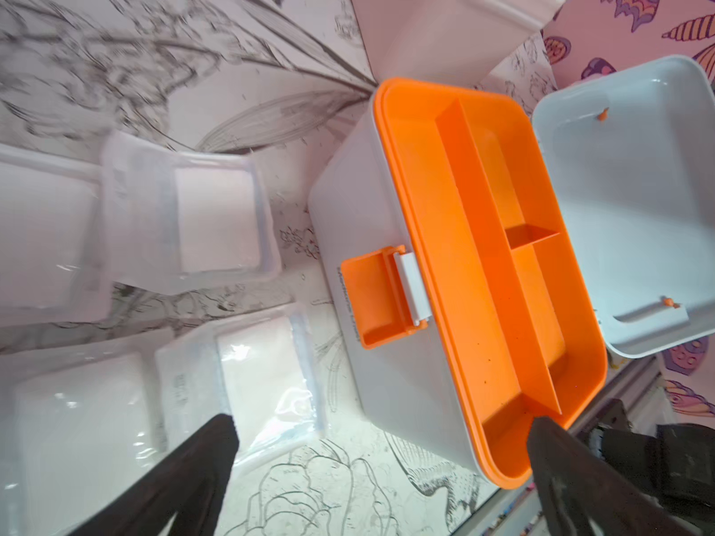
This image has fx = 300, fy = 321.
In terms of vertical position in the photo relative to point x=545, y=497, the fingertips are further up.
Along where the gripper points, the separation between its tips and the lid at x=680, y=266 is 0.16 m.
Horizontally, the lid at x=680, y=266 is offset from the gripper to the right.
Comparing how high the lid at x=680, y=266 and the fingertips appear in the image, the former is higher.
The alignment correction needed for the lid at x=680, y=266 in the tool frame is 0.25 m right and 0.03 m down.
